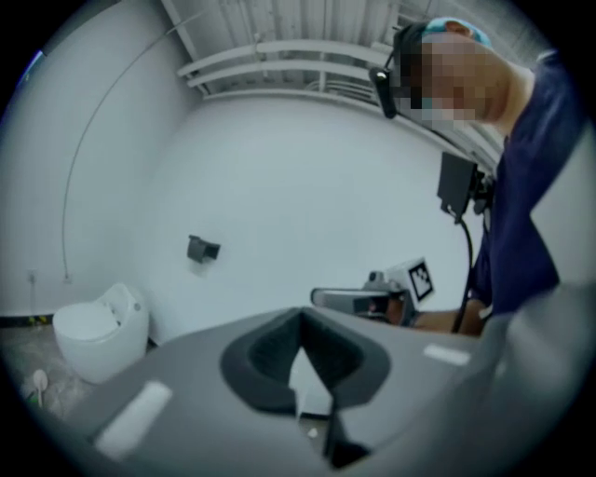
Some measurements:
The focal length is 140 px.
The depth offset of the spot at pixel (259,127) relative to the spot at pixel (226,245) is 0.132 m.
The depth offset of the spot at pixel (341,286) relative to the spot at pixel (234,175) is -0.123 m.
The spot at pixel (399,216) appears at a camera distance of 0.788 m.
